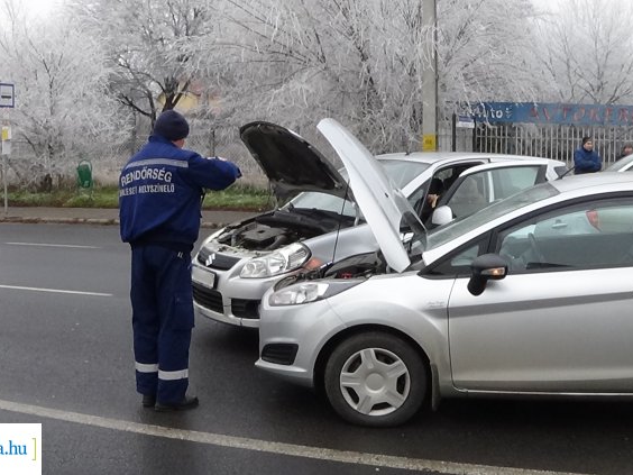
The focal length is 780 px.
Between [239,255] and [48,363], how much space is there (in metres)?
1.69

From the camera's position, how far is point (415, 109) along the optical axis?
1705 cm

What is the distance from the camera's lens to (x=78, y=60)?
22.0m

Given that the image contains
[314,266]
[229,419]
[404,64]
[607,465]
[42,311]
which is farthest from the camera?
[404,64]

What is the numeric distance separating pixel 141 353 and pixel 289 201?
2.79 m

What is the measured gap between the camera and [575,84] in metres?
29.6

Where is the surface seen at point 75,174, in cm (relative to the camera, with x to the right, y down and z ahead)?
(-697, -182, 2239)

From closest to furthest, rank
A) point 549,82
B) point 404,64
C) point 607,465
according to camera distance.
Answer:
point 607,465 < point 404,64 < point 549,82

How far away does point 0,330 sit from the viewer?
23.2 ft

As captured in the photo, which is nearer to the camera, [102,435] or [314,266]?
[102,435]

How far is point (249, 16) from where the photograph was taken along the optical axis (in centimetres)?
1659

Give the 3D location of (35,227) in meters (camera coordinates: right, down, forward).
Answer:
(-6.24, -0.22, 17.16)

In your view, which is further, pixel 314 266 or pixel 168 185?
pixel 314 266

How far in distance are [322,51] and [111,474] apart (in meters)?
13.7

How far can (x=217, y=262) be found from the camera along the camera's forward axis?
6.21m

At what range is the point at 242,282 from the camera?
5.94 m

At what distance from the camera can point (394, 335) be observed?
14.6 ft

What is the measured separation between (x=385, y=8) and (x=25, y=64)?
11.0 meters

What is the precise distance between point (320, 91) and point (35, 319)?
10.6m

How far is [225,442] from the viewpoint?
14.4 ft

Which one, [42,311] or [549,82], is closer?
[42,311]

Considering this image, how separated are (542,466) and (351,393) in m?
1.14

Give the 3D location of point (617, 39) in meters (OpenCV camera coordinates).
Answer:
(11.31, -7.42, 29.32)
